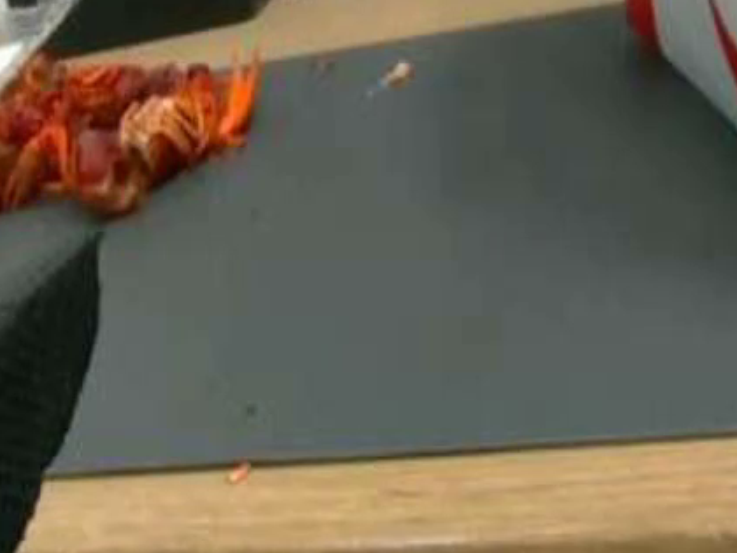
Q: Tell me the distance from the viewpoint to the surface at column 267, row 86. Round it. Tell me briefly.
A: From the viewpoint of this photo, the surface at column 267, row 86 is 55 centimetres away.
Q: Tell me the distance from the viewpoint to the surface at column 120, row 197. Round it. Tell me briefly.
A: From the viewpoint of this photo, the surface at column 120, row 197 is 41 centimetres away.
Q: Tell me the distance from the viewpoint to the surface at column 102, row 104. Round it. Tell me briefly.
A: From the viewpoint of this photo, the surface at column 102, row 104 is 53 centimetres away.
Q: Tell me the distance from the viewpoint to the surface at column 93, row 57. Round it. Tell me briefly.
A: From the viewpoint of this photo, the surface at column 93, row 57 is 79 centimetres away.
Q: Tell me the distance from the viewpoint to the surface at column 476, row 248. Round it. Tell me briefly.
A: From the viewpoint of this photo, the surface at column 476, row 248 is 31 centimetres away.
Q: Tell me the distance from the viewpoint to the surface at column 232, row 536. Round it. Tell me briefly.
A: From the viewpoint of this photo, the surface at column 232, row 536 is 21 centimetres away.
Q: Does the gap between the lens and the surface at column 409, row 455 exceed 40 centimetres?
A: No
